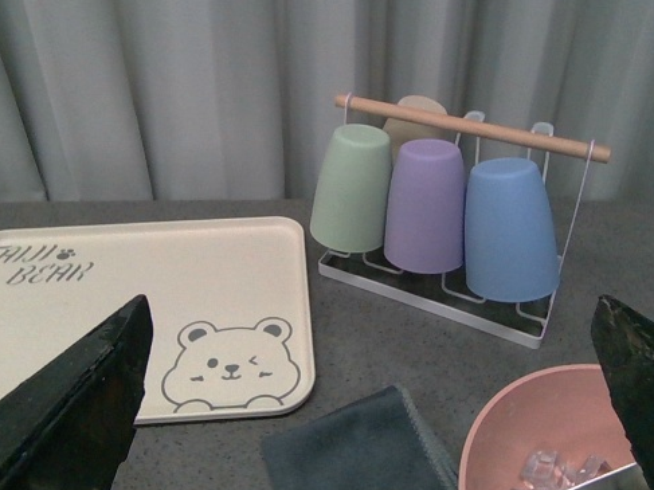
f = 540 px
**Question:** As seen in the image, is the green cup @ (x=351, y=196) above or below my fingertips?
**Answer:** In the image, the green cup @ (x=351, y=196) is above the fingertips.

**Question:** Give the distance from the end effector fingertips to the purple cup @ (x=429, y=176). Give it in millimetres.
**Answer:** The gap is 356 millimetres.

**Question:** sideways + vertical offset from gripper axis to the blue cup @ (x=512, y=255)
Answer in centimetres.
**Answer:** The sideways and vertical offset from the gripper's axis to the blue cup @ (x=512, y=255) is 15 centimetres right and 19 centimetres down.

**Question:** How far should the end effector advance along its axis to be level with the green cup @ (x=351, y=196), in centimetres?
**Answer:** Estimated 34 centimetres.

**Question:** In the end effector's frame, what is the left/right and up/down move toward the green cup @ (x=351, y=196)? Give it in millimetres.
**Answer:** To center the green cup @ (x=351, y=196) on the tool axis, the gripper moves 21 millimetres right and 177 millimetres down.

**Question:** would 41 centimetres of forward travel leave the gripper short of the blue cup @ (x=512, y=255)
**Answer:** no

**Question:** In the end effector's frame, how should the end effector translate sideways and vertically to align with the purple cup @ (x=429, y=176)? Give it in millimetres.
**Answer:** In the gripper's frame, pointing the fingers straight at the purple cup @ (x=429, y=176) calls for a shift of 84 millimetres right and 144 millimetres down.

